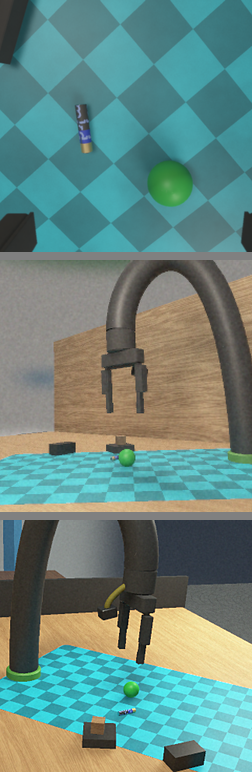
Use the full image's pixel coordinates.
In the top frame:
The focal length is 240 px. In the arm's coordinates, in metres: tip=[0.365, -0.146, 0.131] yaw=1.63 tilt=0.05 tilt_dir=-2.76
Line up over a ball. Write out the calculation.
Ball: at (169, 183)
Going straight down, the gripper lands at: (140, 150)
Offset right in the picture ≈ 0.023 m
Offset up in the picture ≈ -0.016 m
Picture right, in the arm's axes = (cos(yaw), sin(yaw)) = (cos(1.63), sin(1.63)) = (-0.059, 0.998)
Picture up, in the arm's axes = (-sin(yaw), cos(yaw)) = (-0.998, -0.059)
Move = offset right × picture right + offset up × picture up = 0.023 × (-0.059, 0.998) + (-0.016) × (-0.998, -0.059) = (0.015, 0.024) m
Goal = tip + move = (0.365, -0.146) + (0.015, 0.024) = (0.380, -0.122) m
Length of the move = √(0.015² + 0.024²) = 0.028 m
Lined up before the move (within 0.02 m)? 0.028 ≥ 0.02, so no
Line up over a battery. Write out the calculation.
Battery: at (83, 128)
Going straight down, the gripper lands at: (140, 150)
Offset right in the picture ≈ -0.051 m
Offset up in the picture ≈ 0.023 m
Picture right, in the arm's axes = (cos(yaw), sin(yaw)) = (cos(1.63), sin(1.63)) = (-0.059, 0.998)
Picture up, in the arm's axes = (-sin(yaw), cos(yaw)) = (-0.998, -0.059)
Move = offset right × picture right + offset up × picture up = -0.051 × (-0.059, 0.998) + 0.023 × (-0.998, -0.059) = (-0.020, -0.052) m
Goal = tip + move = (0.365, -0.146) + (-0.020, -0.052) = (0.345, -0.198) m
Length of the move = √((-0.020)² + (-0.052)²) = 0.056 m
Lined up before the move (within 0.02 m)? 0.056 ≥ 0.02, so no
